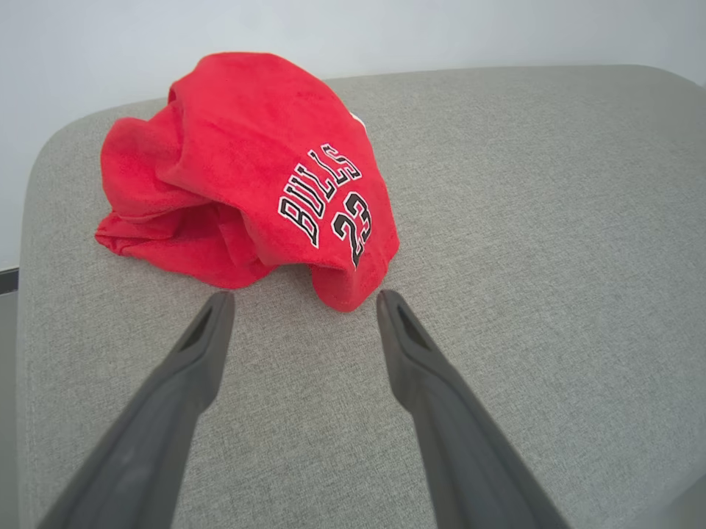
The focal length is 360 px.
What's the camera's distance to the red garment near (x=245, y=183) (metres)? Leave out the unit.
0.14
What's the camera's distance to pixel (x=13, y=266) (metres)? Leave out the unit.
0.53
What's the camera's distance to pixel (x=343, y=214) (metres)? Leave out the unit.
0.16
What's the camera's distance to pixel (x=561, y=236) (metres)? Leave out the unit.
0.30
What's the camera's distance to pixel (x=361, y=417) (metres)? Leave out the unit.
0.19
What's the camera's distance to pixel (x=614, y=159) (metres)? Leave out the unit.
0.38
